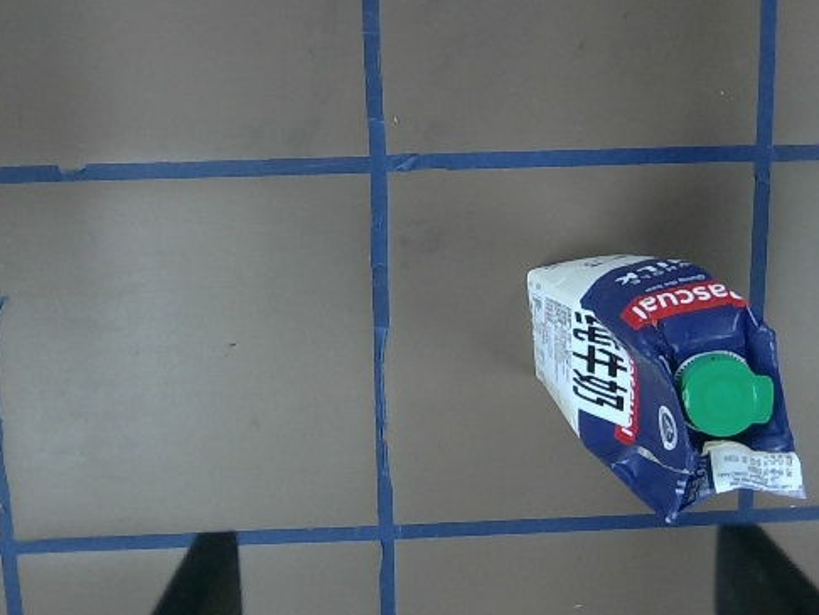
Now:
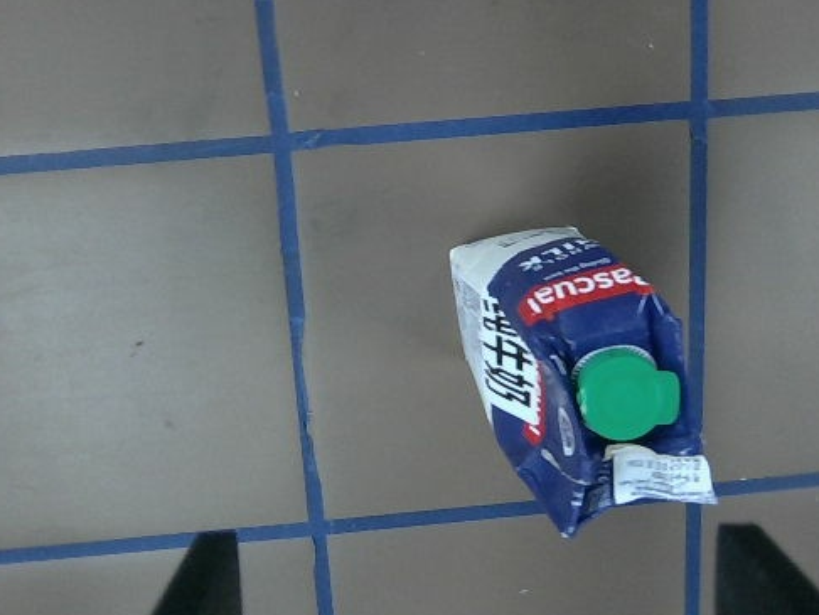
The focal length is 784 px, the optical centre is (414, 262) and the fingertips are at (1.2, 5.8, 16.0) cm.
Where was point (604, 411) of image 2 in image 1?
[706, 408]
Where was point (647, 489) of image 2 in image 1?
[745, 480]
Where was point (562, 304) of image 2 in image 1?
[665, 312]
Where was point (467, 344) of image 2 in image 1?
[547, 358]
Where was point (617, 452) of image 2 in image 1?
[714, 448]
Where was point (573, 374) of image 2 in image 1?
[677, 375]
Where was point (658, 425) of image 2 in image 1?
[753, 423]
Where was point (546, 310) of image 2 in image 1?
[651, 317]
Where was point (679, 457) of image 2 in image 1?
[773, 453]
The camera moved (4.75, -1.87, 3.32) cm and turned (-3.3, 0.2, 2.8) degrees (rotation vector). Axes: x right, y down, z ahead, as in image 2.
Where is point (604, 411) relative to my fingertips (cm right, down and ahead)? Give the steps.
Match in image 1: (706, 408)
Lens distortion: small
With the camera's turn undone = (706, 408) rotated by (3.3, -0.2, -2.8) degrees = (706, 347)
Parallax in x = 706 - 604 = 102 px
Pixels from centre = 706 - 414 = 292 px
Depth = (focal length * move right - pixels from centre * move ahead) / parallax = (784 * 4.75 - 292 * 3.32) / 102 = (3724 - 969.44) / 102 = 2754.56 / 102 = 27.0 cm
Right of the camera = (x - centre x) * depth / focal length = (604 - 414) * 27.0 / 784 = 6.5 cm
Down from the camera = (y - centre y) * depth / focal length = (411 - 262) * 27.0 / 784 = 5.1 cm
From the fingertips = (right, down, depth) - fingertips = (6.5, 5.1, 27.0) - (1.2, 5.8, 16.0) = (5.3, -0.7, 11.0) cm
Is that point where the fingertips would close? no
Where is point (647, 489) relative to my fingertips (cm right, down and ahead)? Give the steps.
Match in image 1: (745, 480)
Lens distortion: small
With the camera's turn undone = (745, 480) rotated by (3.3, -0.2, -2.8) degrees = (746, 416)
Parallax in x = 746 - 647 = 99 px
Pixels from centre = 746 - 414 = 332 px
Depth = (focal length * move right - pixels from centre * move ahead) / parallax = (784 * 4.75 - 332 * 3.32) / 99 = (3724 - 1102.24) / 99 = 2621.76 / 99 = 26.5 cm
Right of the camera = (x - centre x) * depth / focal length = (647 - 414) * 26.5 / 784 = 7.9 cm
Down from the camera = (y - centre y) * depth / focal length = (489 - 262) * 26.5 / 784 = 7.7 cm
From the fingertips = (right, down, depth) - fingertips = (7.9, 7.7, 26.5) - (1.2, 5.8, 16.0) = (6.7, 1.9, 10.5) cm
Is that point where the fingertips would close? no
